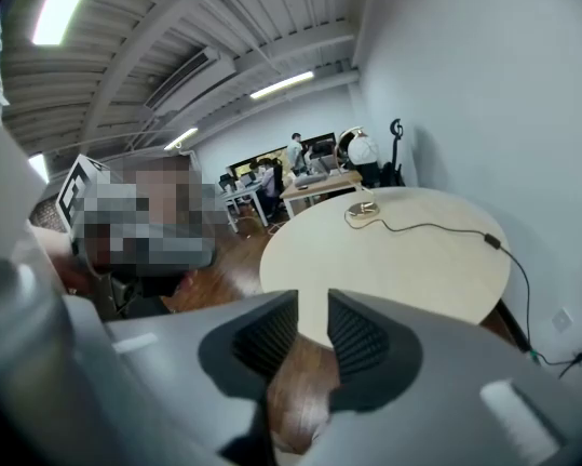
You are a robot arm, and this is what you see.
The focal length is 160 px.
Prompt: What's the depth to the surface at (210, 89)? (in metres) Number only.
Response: 2.03

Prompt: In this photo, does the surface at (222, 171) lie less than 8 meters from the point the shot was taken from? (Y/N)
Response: Y

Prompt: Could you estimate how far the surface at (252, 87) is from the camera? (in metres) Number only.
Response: 2.80

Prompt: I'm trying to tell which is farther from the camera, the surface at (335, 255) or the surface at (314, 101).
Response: surface at (314, 101)

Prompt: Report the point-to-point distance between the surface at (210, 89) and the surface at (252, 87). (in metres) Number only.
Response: 1.24

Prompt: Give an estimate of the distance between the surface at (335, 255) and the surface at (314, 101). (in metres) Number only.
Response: 4.16

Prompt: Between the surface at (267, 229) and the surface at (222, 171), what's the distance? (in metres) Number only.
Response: 3.13

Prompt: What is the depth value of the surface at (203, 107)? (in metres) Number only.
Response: 2.94

